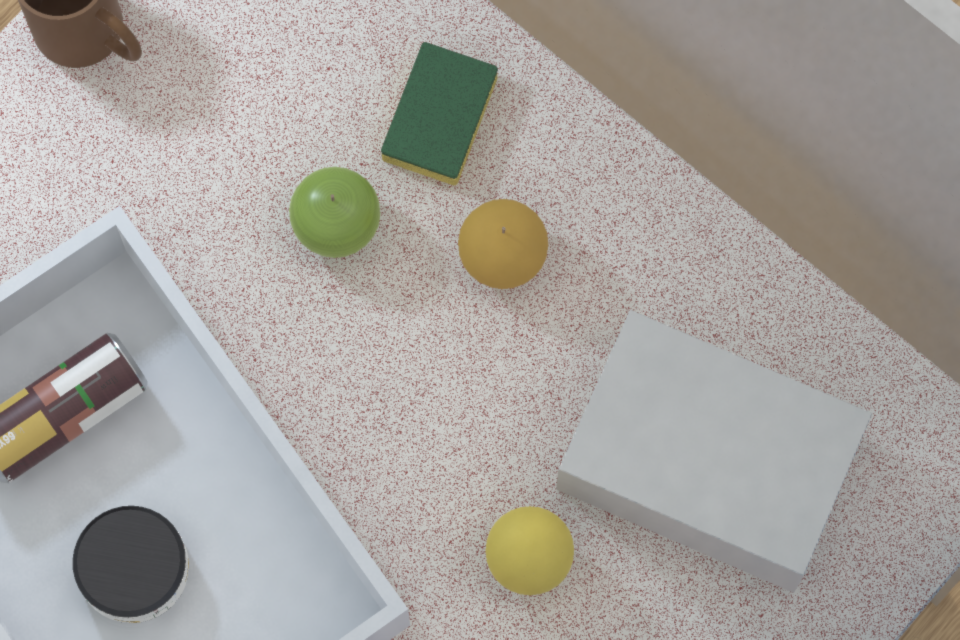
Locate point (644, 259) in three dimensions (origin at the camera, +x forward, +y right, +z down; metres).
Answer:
(2.364, 0.129, -0.047)

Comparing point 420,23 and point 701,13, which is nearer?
point 701,13

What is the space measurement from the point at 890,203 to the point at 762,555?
0.282 meters

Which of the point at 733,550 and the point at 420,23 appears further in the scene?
the point at 420,23

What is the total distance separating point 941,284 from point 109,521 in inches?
26.05

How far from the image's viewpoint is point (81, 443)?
2323 millimetres

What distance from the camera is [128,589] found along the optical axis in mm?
2258

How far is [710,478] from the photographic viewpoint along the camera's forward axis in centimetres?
224.3

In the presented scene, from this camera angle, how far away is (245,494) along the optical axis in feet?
7.586

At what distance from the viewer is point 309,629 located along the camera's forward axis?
2285 millimetres

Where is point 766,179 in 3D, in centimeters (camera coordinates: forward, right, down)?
(243.4, 23.1, -11.3)

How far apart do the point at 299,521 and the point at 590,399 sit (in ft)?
0.801

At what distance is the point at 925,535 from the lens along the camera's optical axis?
230.8 centimetres

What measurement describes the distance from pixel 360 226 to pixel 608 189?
20.5 cm

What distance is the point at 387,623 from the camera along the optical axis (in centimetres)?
221.4

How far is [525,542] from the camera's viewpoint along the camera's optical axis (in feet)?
7.344
